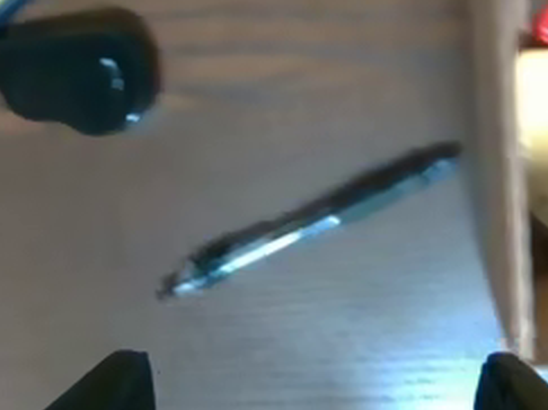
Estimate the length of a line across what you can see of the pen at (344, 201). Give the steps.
True size ≈ 14.4 cm
Edges: (161, 285), (459, 150)
Size in pixels = √((459 - 161)² + (285 - 150)²) = 327 px
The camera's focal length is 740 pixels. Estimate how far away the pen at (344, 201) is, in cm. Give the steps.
Depth = focal length × true size / size in pixels = 740 × 14.4 / 327 = 32.6 cm
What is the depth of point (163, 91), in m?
0.32
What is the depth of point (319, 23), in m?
0.31
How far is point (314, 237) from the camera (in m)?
0.32
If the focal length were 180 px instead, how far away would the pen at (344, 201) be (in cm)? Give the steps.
Depth = focal length × true size / size in pixels = 180 × 14.4 / 327 = 7.9 cm
